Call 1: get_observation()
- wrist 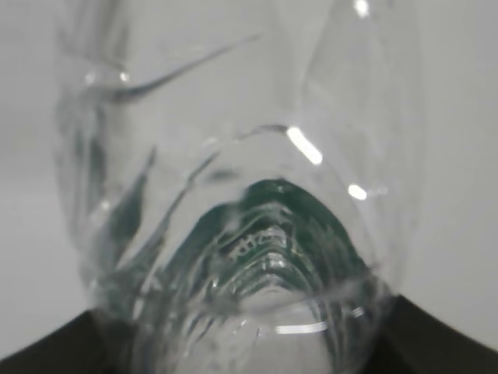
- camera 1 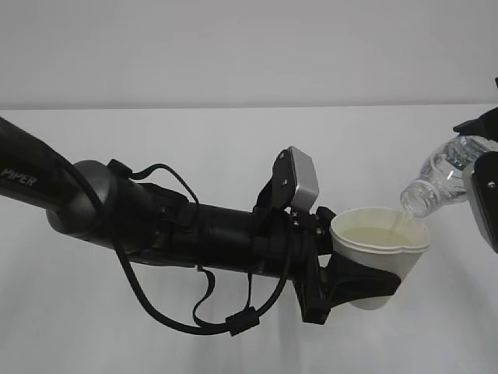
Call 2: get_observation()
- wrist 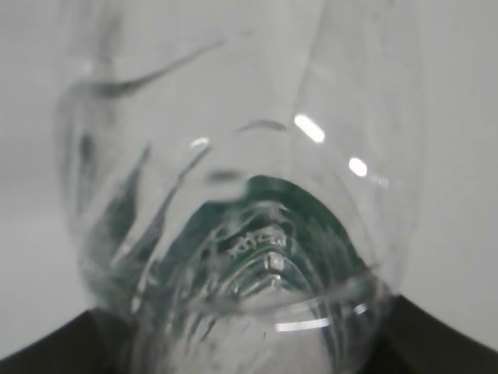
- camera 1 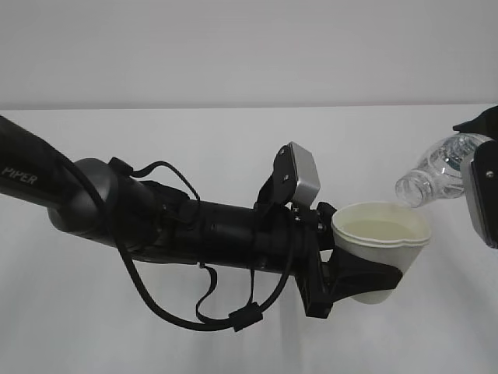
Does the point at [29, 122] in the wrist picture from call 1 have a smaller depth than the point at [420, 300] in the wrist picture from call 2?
yes
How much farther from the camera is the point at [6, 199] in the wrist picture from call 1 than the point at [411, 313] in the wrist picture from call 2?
19 centimetres
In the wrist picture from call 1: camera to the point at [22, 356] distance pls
6 centimetres
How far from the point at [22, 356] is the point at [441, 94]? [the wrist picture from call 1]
37 centimetres
